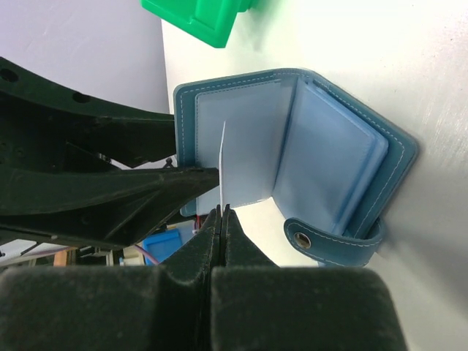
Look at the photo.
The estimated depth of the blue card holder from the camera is 16.8 centimetres.
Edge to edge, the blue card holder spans 10.8 centimetres.
